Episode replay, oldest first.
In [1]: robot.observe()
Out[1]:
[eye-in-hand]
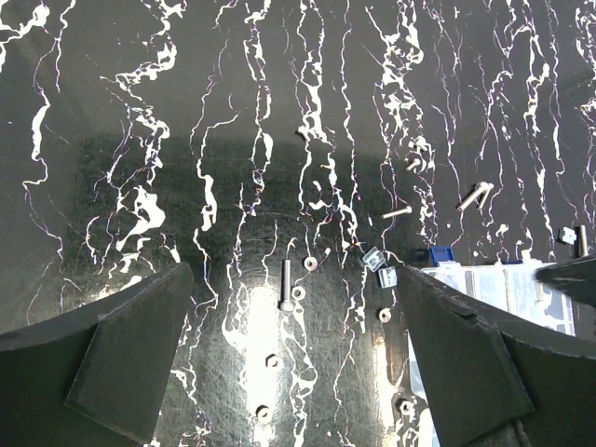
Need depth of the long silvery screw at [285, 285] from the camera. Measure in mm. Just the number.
346
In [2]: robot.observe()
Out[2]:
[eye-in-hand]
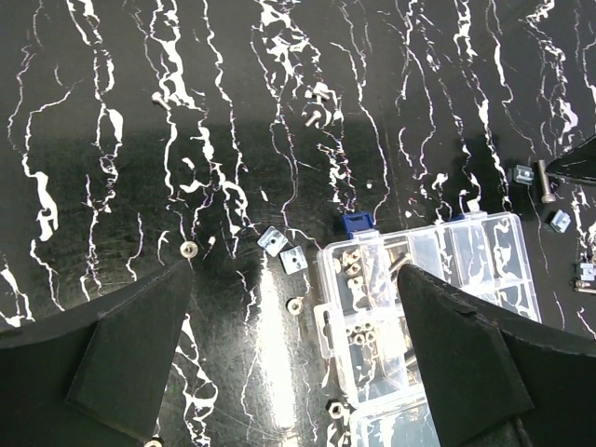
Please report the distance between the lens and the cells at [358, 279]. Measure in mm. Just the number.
333
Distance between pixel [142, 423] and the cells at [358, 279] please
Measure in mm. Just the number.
248
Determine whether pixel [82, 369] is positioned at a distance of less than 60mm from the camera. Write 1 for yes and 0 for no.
0
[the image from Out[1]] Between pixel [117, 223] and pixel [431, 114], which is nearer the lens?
pixel [117, 223]
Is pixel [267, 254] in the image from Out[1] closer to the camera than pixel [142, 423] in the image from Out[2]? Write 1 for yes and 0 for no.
0
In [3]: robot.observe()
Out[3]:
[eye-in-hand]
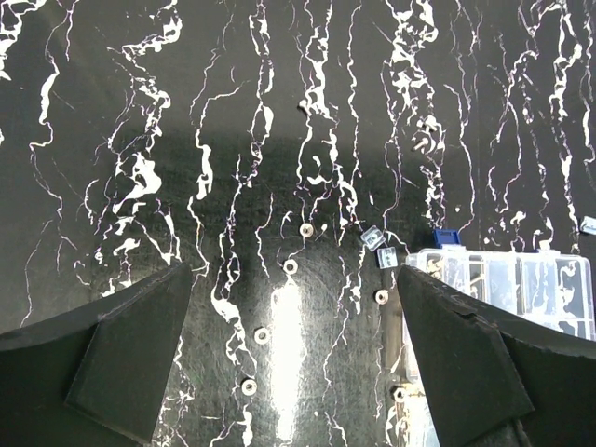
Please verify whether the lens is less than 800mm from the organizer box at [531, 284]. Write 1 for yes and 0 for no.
1
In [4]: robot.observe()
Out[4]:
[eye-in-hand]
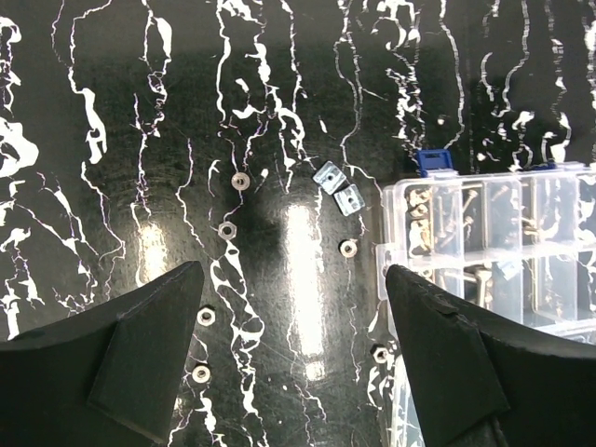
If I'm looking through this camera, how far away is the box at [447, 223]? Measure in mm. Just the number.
288
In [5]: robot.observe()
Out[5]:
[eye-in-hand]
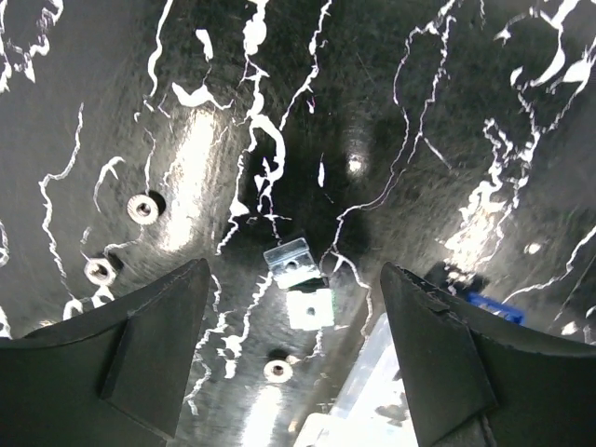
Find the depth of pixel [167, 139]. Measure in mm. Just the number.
153
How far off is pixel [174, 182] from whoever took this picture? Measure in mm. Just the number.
158
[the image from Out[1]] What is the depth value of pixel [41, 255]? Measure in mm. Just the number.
291
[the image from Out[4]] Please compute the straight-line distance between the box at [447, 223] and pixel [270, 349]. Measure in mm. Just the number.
174
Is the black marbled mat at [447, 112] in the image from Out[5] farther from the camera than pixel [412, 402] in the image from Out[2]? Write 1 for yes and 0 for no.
0
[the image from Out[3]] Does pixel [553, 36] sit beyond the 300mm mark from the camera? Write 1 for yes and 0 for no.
1
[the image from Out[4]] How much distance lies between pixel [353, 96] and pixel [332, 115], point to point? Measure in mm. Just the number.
23
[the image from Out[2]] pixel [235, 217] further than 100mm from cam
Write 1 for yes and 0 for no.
1
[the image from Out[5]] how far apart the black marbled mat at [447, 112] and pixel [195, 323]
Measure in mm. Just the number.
129
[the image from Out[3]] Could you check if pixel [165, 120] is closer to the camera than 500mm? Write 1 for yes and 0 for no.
1
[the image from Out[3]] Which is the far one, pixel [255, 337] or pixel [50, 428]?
pixel [255, 337]
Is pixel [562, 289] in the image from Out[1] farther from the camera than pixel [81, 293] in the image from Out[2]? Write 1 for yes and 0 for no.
1
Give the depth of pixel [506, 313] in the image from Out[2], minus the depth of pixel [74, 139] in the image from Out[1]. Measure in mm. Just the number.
-217
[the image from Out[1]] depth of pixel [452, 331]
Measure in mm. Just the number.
100
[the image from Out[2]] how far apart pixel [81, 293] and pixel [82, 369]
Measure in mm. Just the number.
230
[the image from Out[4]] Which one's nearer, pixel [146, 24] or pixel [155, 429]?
pixel [155, 429]
